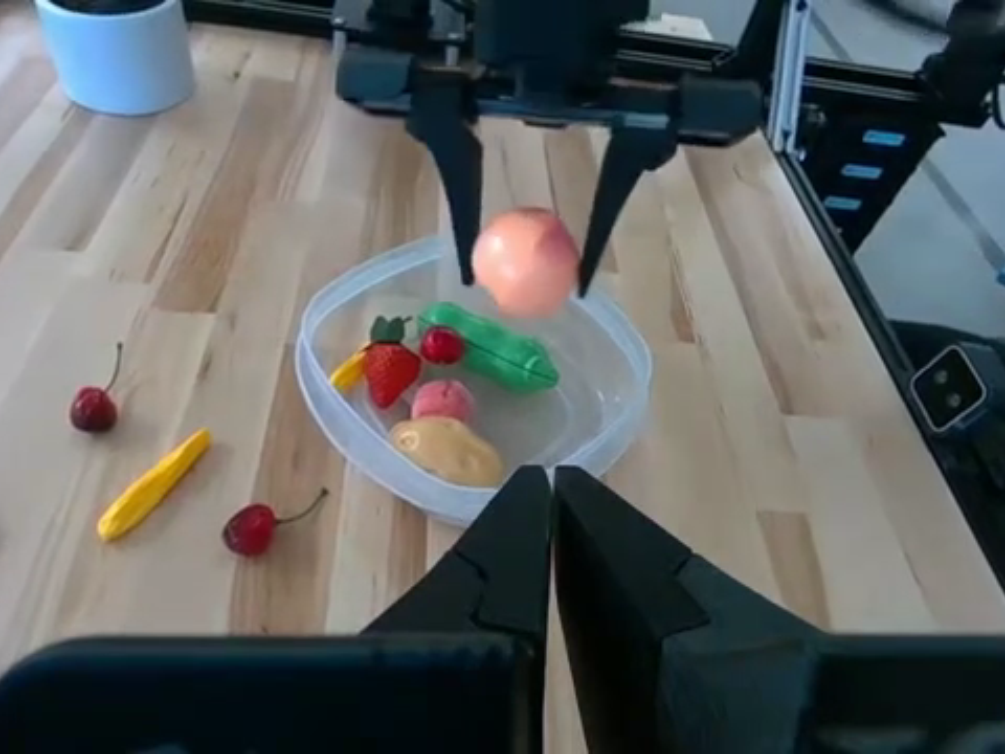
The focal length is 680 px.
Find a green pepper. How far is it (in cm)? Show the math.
Location: (493, 350)
Endpoints: (419, 315), (557, 380)
Apparent size = sqrt((557 - 419)^2 + (380 - 315)^2) = 153 px
True size ≈ 8.8 cm
Distance = focal length * true size / apparent size = 680 * 8.8 / 153 = 39.1 cm
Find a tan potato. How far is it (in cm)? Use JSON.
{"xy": [449, 445], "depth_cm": 32.9}
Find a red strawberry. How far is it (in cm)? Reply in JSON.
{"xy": [390, 375], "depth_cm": 36.4}
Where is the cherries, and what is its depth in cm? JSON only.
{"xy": [91, 409], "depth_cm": 34.0}
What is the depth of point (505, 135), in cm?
58.6
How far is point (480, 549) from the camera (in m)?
0.073
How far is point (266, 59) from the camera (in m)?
0.600
